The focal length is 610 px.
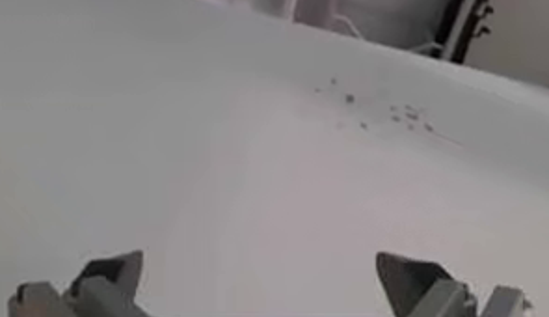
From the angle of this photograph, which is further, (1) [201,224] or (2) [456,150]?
(2) [456,150]

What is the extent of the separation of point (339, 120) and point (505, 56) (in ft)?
5.594

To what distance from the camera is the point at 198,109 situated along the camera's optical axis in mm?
454

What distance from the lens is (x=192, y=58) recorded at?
0.521 metres

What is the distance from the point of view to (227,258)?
13.03 inches

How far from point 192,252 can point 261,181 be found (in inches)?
3.38

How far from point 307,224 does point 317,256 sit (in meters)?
0.026

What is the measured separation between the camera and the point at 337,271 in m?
0.346

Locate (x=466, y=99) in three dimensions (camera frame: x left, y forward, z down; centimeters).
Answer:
(-18.1, 59.2, -5.7)

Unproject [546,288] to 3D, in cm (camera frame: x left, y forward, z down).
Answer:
(-16.3, 38.3, 7.7)

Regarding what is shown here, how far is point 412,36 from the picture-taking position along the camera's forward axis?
2.000 metres

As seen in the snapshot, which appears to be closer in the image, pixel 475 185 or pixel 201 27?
pixel 475 185

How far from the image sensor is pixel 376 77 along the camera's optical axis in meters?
0.583

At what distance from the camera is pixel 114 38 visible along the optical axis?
0.515 m

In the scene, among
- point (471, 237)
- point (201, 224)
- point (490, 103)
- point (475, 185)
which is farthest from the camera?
point (490, 103)

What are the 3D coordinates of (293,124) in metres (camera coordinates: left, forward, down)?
(-0.013, 0.470, -0.027)

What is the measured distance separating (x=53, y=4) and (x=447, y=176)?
375mm

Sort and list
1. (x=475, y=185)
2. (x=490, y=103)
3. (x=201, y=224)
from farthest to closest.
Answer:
(x=490, y=103), (x=475, y=185), (x=201, y=224)

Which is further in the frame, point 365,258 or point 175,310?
point 365,258

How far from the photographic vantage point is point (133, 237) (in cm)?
32.4

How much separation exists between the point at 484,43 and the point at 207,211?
1.840m

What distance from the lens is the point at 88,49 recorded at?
0.487 meters

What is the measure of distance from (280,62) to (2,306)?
0.352m
